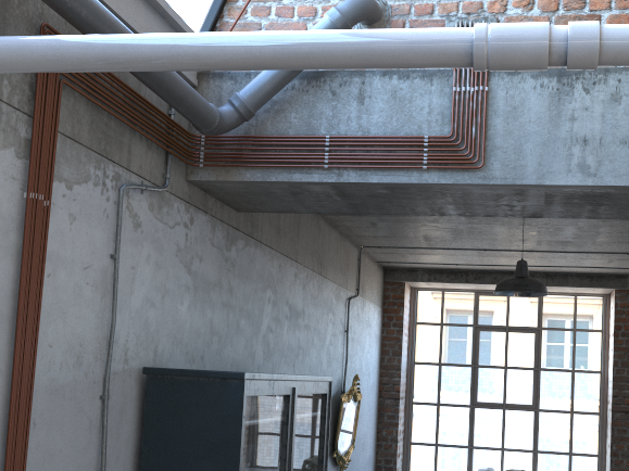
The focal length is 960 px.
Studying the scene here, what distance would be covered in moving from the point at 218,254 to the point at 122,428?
5.83ft

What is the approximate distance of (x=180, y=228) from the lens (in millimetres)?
5761

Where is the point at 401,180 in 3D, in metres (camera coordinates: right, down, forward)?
(0.50, -0.31, 5.54)

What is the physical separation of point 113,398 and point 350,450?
262 inches

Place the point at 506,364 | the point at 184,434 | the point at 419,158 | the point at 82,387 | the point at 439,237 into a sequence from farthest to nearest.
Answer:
the point at 506,364
the point at 439,237
the point at 419,158
the point at 184,434
the point at 82,387

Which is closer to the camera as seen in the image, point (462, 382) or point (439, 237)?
point (439, 237)

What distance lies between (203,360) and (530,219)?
4.23 m

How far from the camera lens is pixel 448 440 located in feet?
46.4

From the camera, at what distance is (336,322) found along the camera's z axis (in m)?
10.5

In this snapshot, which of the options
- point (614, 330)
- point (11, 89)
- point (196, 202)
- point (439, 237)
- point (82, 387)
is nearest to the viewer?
point (11, 89)

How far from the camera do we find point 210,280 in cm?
630

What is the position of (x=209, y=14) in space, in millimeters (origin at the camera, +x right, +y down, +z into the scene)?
(-642, -1346, 5985)

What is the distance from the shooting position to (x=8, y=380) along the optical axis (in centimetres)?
387

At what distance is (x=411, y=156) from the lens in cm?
552

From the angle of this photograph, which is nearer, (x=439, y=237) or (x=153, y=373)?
(x=153, y=373)

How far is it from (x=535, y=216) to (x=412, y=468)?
861 centimetres

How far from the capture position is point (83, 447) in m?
4.53

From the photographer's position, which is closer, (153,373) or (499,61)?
(499,61)

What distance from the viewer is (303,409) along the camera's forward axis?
21.4 feet

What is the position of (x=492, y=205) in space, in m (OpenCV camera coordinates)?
(1.12, -0.19, 6.07)

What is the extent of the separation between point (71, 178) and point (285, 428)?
7.81 feet

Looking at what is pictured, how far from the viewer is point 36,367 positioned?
4.09 metres

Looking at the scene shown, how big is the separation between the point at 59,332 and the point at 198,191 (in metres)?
1.94
